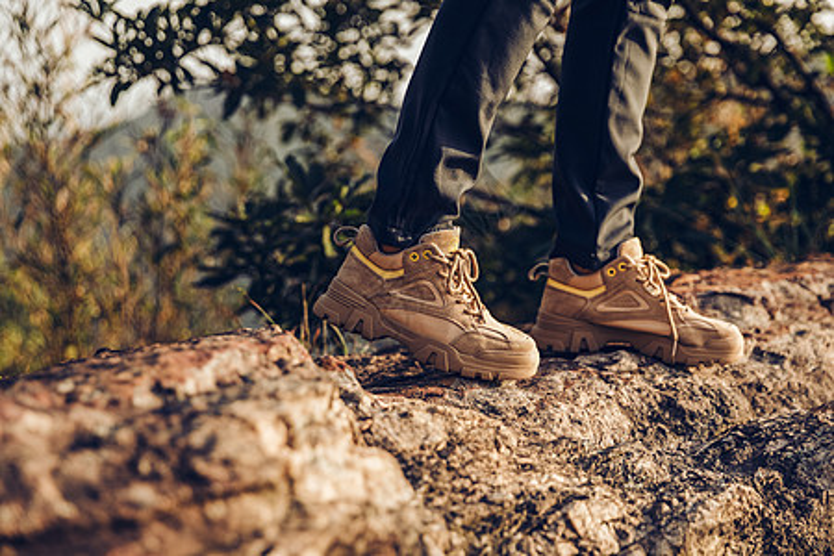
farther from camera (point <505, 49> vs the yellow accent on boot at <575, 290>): the yellow accent on boot at <575, 290>
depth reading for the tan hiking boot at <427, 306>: 1.3 metres
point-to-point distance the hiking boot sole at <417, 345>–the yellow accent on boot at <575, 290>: 0.3 metres
